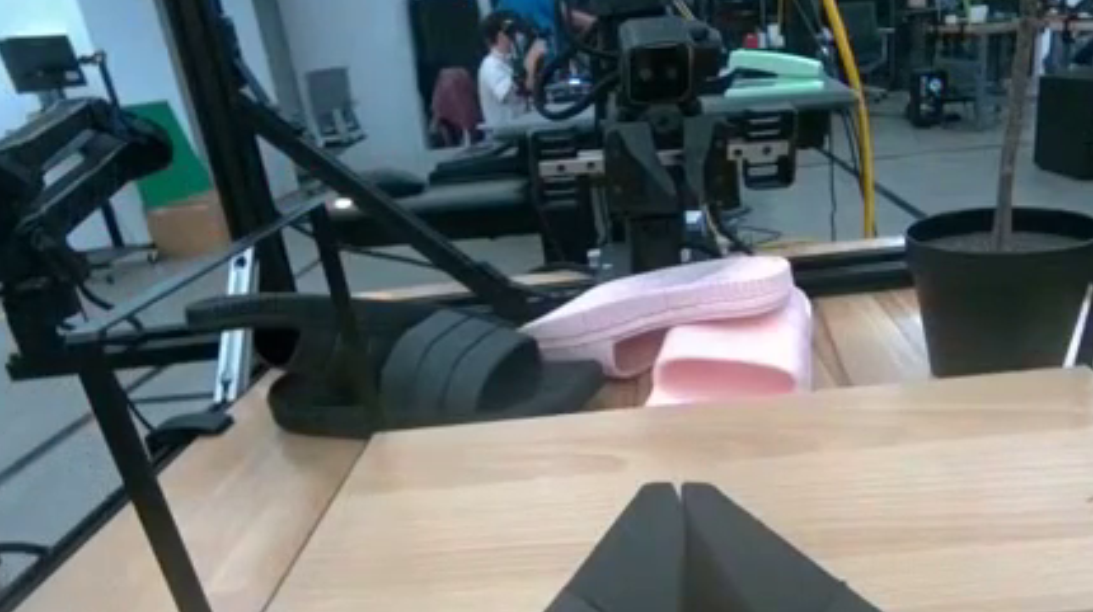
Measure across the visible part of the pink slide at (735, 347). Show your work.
Actual size ~ 9.8 cm
Opposite edges: (660, 354), (809, 341)
Size in pixels = sqrt((809 - 660)**2 + (354 - 341)**2) = 150 px
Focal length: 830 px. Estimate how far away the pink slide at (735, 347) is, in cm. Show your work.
Distance = focal length * actual size / size in pixels = 830 * 9.8 / 150 = 54.2 cm
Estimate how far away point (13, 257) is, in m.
0.76
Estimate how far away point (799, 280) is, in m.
0.76
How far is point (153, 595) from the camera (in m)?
0.43
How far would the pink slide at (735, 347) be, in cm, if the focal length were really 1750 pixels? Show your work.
Distance = focal length * actual size / size in pixels = 1750 * 9.8 / 150 = 114.3 cm
